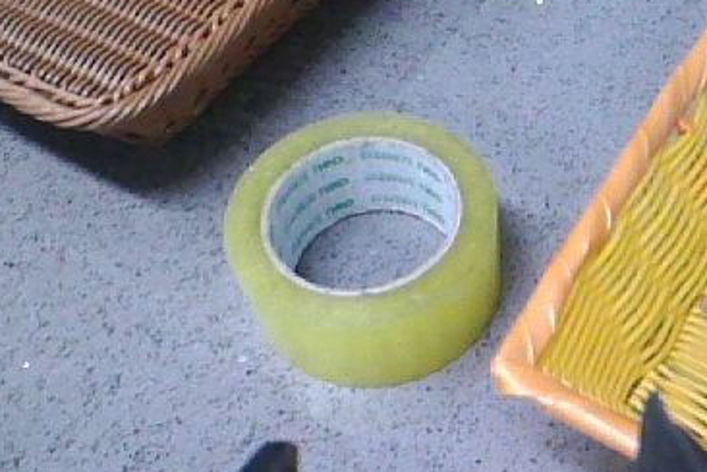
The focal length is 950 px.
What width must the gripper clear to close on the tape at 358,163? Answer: roughly 0.11 m
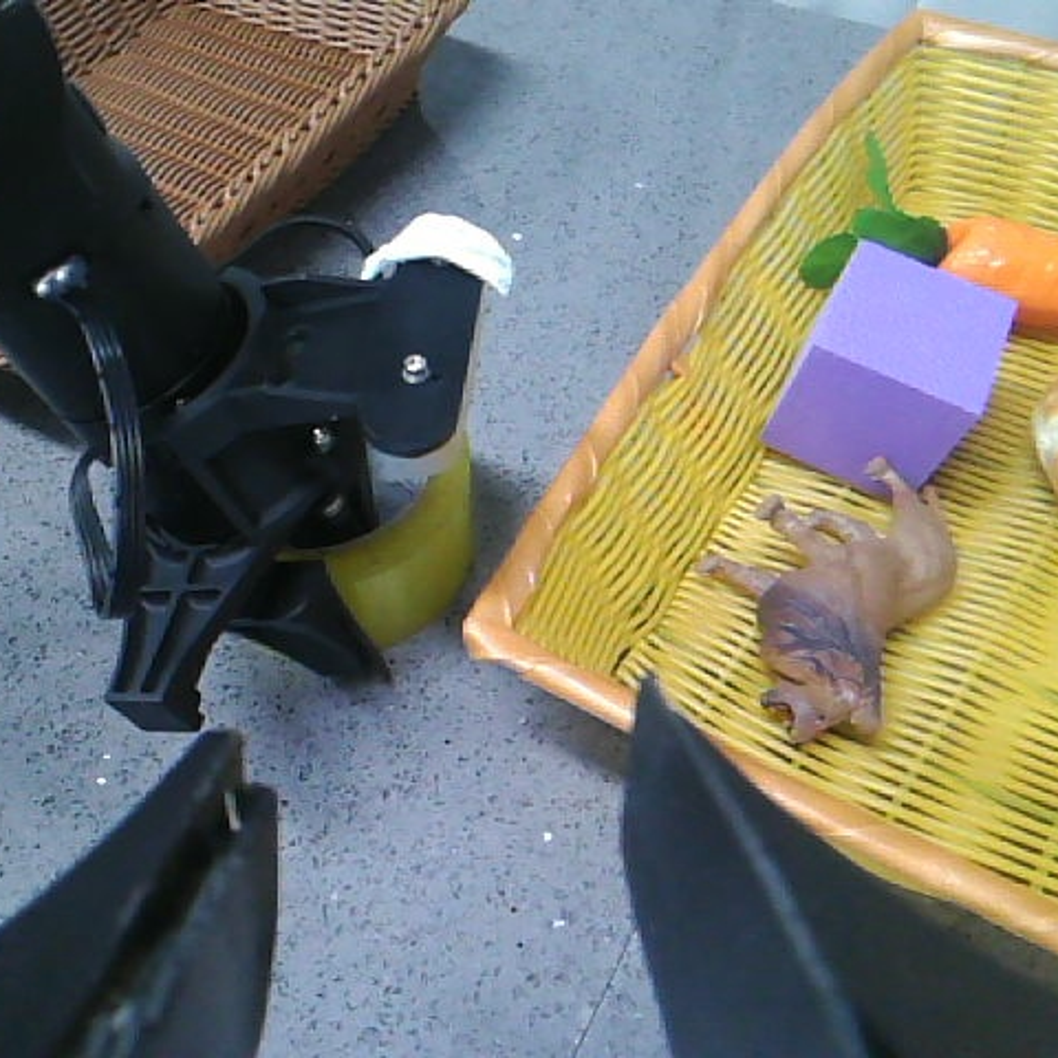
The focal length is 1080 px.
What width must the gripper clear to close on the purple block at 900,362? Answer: roughly 0.06 m
